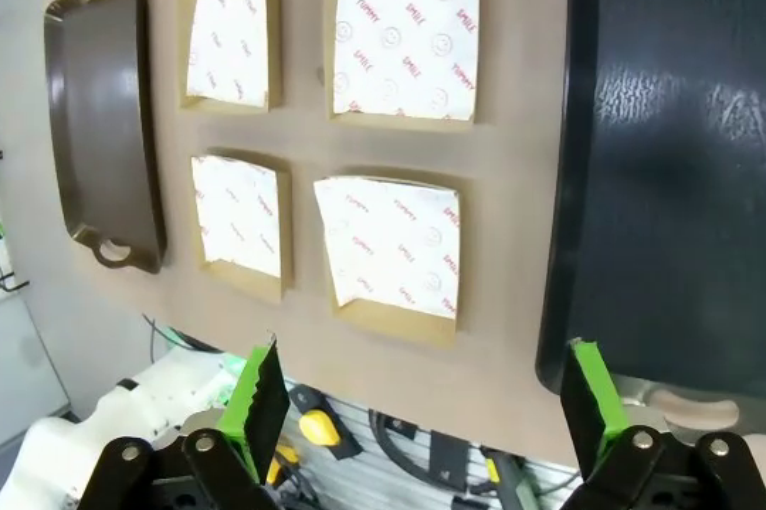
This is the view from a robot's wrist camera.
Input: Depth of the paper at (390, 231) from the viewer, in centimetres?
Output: Depth: 46.2cm.
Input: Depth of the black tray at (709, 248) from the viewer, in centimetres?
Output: Depth: 34.2cm.
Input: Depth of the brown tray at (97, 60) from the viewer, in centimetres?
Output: Depth: 60.4cm.
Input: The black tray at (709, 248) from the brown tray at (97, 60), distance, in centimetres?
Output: I'd say 75.5cm.
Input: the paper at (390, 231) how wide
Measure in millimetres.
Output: 122mm wide.
